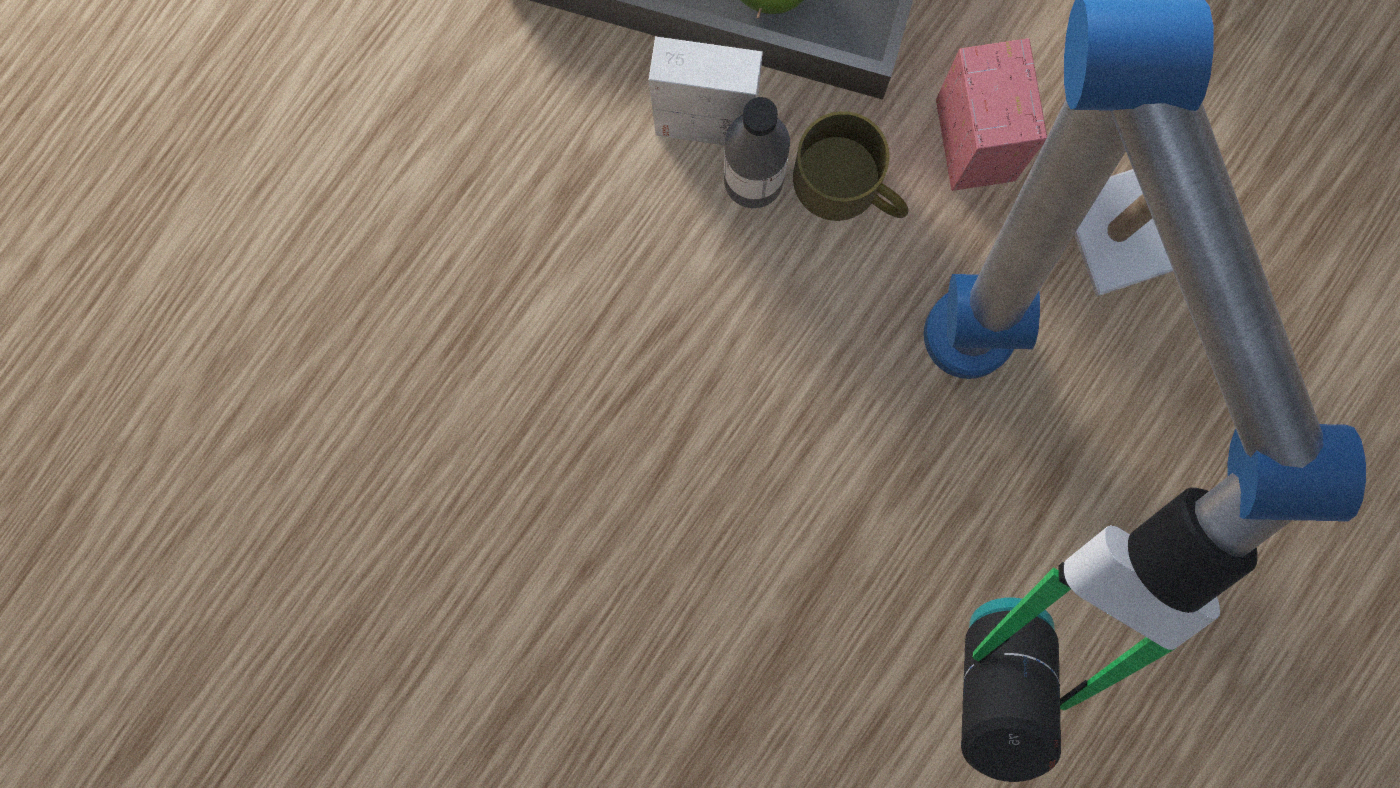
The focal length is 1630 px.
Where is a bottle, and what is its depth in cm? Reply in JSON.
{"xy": [756, 155], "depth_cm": 146.9}
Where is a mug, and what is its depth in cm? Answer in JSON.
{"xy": [844, 168], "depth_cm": 163.3}
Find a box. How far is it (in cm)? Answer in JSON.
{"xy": [700, 88], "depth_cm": 146.1}
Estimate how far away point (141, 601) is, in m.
1.594
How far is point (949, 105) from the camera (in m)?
1.575
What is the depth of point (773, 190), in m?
1.583
